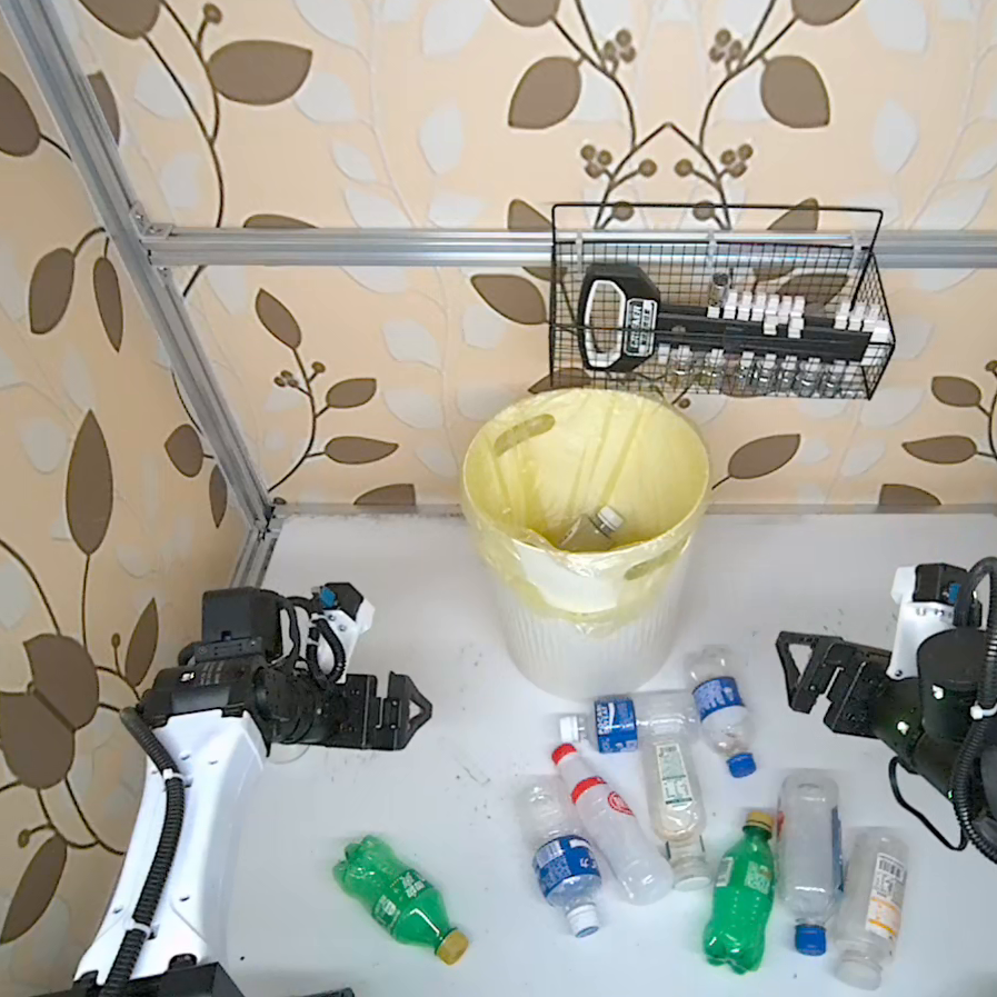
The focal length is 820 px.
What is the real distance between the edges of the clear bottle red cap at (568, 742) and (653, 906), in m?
0.21
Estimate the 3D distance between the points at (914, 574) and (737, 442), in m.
0.59
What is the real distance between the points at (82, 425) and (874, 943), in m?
0.97
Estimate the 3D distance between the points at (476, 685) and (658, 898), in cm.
36.3
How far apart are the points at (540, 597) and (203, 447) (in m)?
0.60
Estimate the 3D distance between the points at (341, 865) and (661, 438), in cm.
57.8
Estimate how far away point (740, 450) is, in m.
1.18
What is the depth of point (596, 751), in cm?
94.7
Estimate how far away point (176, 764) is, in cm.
50.9
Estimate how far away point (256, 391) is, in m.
1.11
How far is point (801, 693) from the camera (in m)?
0.64
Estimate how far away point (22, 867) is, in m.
0.78
